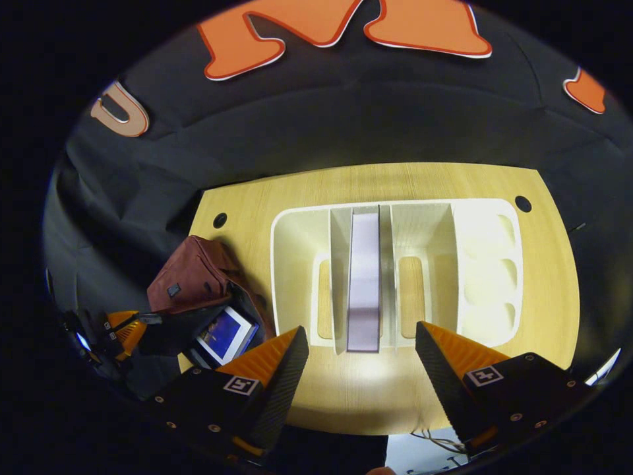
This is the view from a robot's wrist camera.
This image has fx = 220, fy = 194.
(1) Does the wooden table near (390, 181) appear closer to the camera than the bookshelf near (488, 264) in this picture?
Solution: No
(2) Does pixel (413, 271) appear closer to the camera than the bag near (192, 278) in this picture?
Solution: Yes
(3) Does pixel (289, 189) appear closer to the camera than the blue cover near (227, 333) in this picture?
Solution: No
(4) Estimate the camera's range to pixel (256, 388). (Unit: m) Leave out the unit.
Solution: 0.064
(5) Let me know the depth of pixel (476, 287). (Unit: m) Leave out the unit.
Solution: 0.199
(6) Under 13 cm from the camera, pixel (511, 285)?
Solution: No
